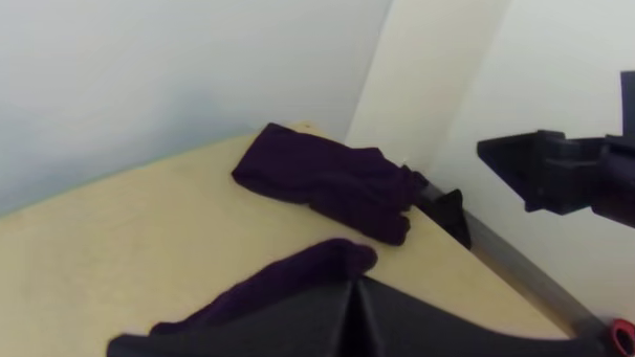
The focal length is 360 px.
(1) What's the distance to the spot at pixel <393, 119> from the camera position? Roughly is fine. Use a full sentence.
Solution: The distance from the camera to the spot at pixel <393, 119> is 1.28 meters.
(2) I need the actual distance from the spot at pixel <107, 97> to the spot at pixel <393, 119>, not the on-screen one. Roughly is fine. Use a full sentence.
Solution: The spot at pixel <107, 97> and the spot at pixel <393, 119> sit about 1.00 meters from each other.
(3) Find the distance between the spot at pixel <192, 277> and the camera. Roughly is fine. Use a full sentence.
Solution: Seen from the camera, the spot at pixel <192, 277> lies at a depth of 0.42 meters.
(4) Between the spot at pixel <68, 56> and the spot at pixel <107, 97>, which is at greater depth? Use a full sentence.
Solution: Between the spot at pixel <68, 56> and the spot at pixel <107, 97>, the object deeper in the scene is the spot at pixel <107, 97>.
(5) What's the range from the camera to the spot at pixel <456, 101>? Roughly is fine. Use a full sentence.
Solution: Relative to the camera, the spot at pixel <456, 101> sits at a depth of 1.67 meters.
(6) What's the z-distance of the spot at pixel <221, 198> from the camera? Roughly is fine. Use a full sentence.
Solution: In camera coordinates, the spot at pixel <221, 198> has a depth of 0.54 meters.
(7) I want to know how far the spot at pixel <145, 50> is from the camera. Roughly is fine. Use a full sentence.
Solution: The distance between the lens and the spot at pixel <145, 50> is 0.49 meters.
